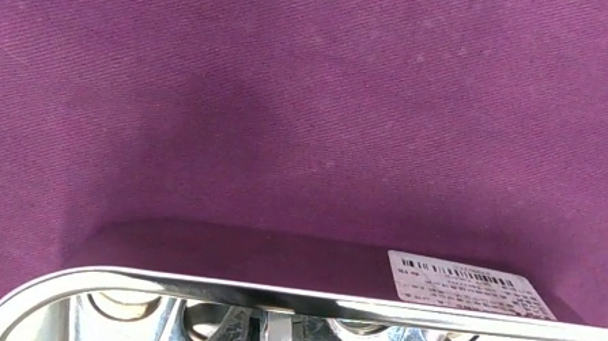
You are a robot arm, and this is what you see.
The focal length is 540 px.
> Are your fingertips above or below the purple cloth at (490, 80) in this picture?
below
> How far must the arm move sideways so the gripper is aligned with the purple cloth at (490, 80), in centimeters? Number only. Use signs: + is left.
-5.3
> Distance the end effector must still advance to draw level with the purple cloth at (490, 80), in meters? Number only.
0.033
